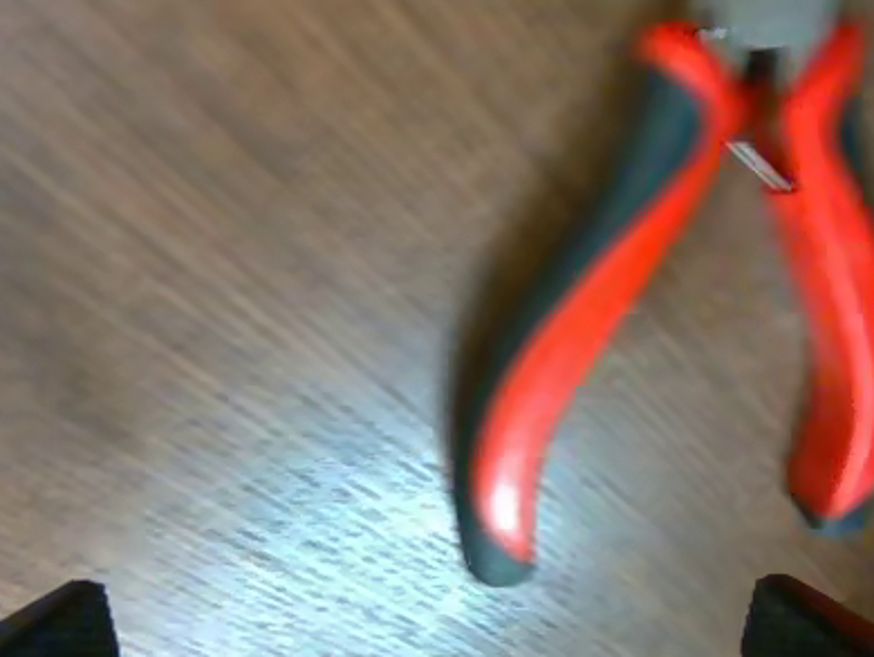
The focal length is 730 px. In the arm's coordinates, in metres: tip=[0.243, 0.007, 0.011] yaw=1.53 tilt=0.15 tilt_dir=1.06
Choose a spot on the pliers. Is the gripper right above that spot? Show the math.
Pliers: at (774, 48)
Where the gripper would land: (407, 490)
Error right in the picture ≈ 0.040 m
Error up in the picture ≈ 0.068 m
Picture right, in the arm's axes = (cos(yaw), sin(yaw)) = (cos(1.53), sin(1.53)) = (0.041, 0.999)
Picture up, in the arm's axes = (-sin(yaw), cos(yaw)) = (-0.999, 0.041)
Move = error right × picture right + error up × picture up = 0.040 × (0.041, 0.999) + 0.068 × (-0.999, 0.041) = (-0.066, 0.043) m
Target = tip + move = (0.243, 0.007) + (-0.066, 0.043) = (0.177, 0.050) m
Length of the move = √((-0.066)² + 0.043²) = 0.079 m
Lined up (within 0.02 m)? 0.079 ≥ 0.02, so no
